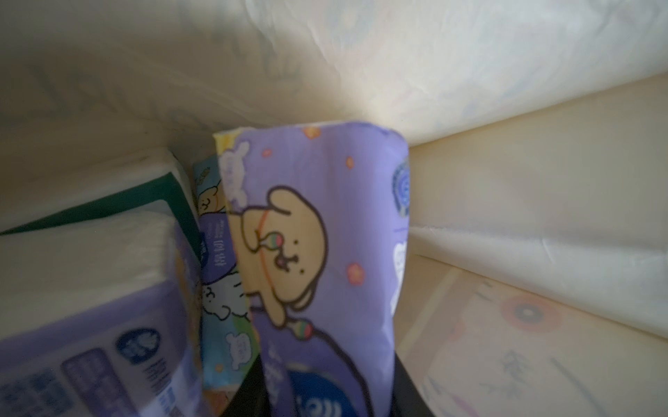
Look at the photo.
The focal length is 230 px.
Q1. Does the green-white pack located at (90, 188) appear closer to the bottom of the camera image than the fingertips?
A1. no

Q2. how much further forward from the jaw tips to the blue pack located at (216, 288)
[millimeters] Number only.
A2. 31

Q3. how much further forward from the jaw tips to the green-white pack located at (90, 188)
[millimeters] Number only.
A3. 34

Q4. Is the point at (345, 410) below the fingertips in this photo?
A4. yes

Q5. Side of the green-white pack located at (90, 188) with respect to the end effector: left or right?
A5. left

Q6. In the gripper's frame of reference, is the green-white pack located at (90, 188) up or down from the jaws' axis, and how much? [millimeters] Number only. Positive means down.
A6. -48

